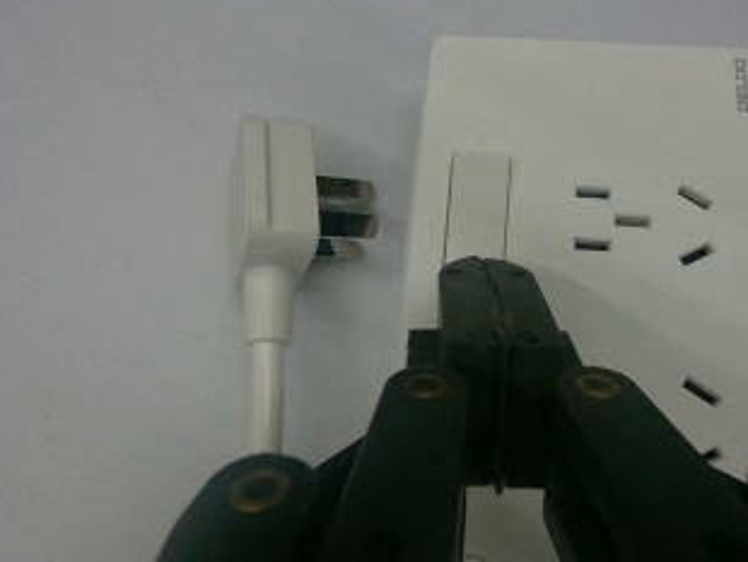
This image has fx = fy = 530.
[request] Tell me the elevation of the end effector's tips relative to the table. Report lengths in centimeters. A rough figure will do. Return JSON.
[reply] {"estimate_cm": 3}
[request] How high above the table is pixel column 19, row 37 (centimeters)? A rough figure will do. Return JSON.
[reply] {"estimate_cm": 0}
